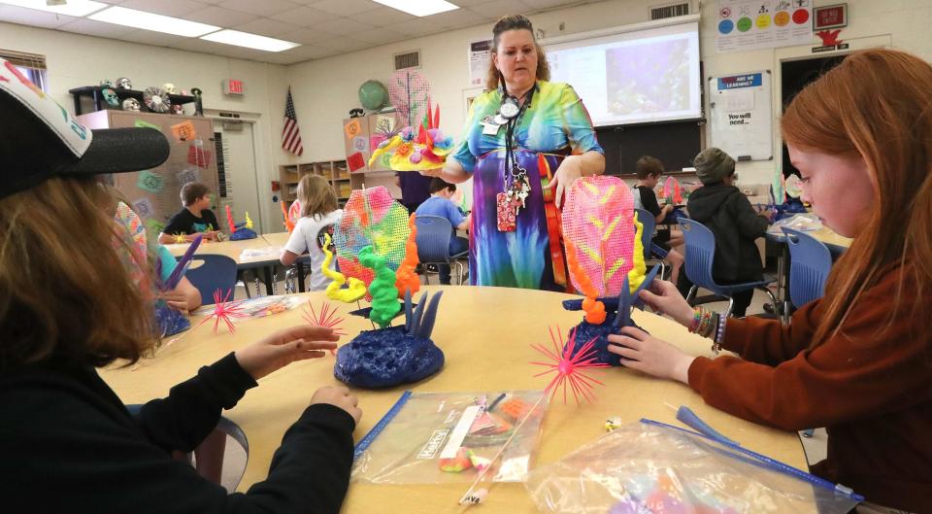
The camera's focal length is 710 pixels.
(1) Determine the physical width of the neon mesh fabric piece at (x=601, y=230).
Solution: About 0.097 metres
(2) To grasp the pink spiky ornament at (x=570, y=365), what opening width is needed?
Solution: About 0.111 metres
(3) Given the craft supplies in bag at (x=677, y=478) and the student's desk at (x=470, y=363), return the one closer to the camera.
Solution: The craft supplies in bag
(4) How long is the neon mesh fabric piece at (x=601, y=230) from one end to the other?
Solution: About 0.165 metres
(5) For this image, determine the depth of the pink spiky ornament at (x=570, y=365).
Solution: About 0.908 metres
